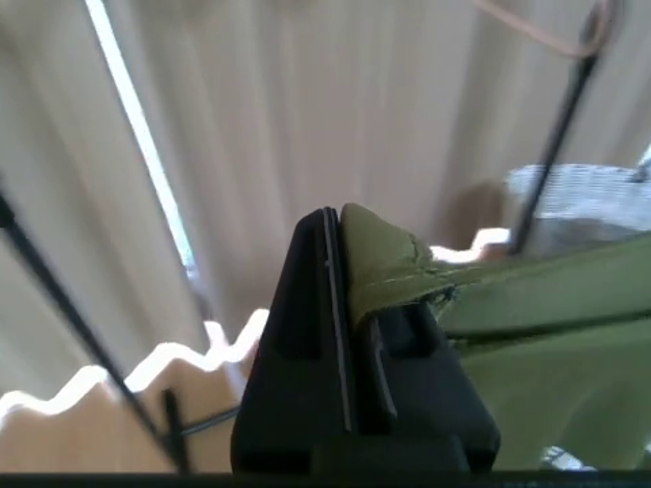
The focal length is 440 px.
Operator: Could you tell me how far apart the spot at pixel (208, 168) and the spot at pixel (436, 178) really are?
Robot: 0.53 metres
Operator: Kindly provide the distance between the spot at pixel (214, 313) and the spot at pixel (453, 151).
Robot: 0.66 metres
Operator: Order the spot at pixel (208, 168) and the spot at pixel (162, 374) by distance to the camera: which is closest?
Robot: The spot at pixel (208, 168)
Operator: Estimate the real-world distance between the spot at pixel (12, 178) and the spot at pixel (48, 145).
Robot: 0.07 metres
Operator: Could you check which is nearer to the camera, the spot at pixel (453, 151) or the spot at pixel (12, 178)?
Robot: The spot at pixel (12, 178)
